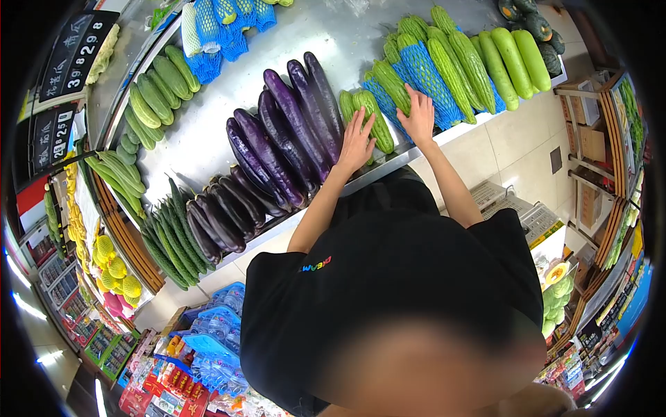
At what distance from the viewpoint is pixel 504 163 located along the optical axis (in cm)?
123.4

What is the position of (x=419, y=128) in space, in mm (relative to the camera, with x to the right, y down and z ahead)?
(202, -195, 432)

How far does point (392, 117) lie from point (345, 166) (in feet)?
0.684

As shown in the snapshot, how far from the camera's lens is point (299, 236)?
44.2 cm

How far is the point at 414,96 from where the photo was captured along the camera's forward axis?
40.9 centimetres

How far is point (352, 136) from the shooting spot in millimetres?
504

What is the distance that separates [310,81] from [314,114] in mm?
93

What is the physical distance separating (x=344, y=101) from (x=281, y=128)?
18.5cm

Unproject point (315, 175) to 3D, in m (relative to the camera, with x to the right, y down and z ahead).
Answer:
(-0.045, -0.107, 0.590)

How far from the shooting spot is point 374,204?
0.488m

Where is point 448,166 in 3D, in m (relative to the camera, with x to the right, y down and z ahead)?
(0.261, -0.107, 0.418)

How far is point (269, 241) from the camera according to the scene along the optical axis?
0.739 meters

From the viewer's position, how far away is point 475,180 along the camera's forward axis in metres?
1.296

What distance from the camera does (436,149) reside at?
1.447 ft

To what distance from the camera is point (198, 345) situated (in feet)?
5.151
